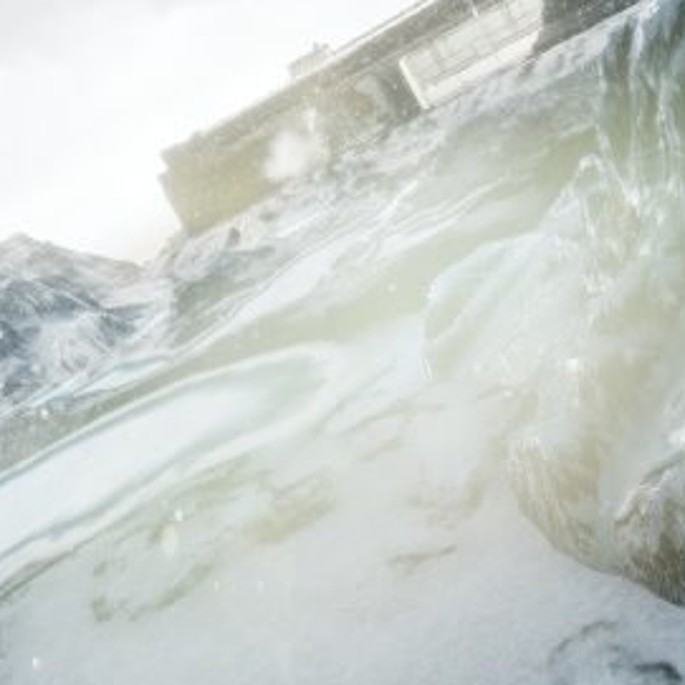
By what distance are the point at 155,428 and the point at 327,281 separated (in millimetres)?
5800

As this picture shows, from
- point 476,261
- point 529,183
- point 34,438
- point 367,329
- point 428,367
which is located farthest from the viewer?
point 34,438

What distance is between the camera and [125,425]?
60.7 ft

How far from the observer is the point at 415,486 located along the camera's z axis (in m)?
8.37

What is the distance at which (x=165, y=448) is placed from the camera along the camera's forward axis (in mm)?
15643

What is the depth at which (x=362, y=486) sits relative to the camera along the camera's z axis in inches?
350

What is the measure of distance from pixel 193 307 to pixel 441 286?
49.9 feet

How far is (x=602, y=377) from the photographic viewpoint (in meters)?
6.26

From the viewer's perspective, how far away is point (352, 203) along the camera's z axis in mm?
27991

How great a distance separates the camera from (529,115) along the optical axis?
2134cm

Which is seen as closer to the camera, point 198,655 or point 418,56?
point 198,655

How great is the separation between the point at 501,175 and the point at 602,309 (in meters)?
15.0

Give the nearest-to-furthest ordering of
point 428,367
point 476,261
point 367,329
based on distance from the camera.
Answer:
point 428,367, point 476,261, point 367,329

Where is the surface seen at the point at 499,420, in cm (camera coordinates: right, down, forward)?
(154, 72, 851)

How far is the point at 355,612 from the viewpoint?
7.28 metres

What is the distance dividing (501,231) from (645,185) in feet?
26.0

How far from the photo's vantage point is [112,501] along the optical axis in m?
14.1

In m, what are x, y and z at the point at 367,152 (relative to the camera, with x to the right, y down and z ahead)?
(1.12, -9.01, 37.24)

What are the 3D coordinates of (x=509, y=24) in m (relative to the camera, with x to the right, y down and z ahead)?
(7.50, -14.49, 35.52)

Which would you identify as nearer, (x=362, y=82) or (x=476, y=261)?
(x=476, y=261)

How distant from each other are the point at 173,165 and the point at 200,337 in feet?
76.9

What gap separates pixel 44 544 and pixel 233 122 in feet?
106

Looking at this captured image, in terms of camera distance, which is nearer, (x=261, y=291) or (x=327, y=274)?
(x=327, y=274)
